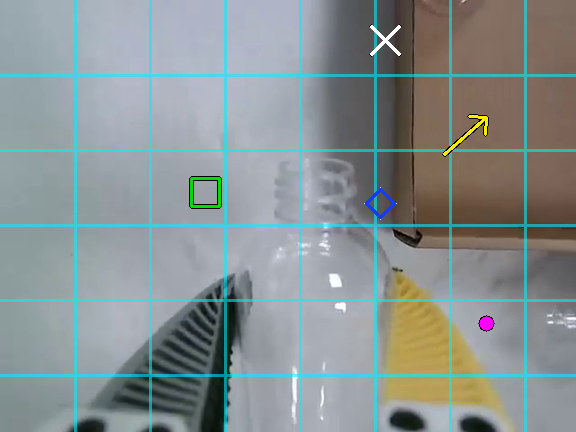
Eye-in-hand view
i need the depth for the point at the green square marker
207 mm.

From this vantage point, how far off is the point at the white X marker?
198 mm.

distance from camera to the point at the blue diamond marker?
202 mm.

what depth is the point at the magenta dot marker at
200 mm.

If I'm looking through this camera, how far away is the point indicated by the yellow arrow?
193 mm.

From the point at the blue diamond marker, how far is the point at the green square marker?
89 mm.

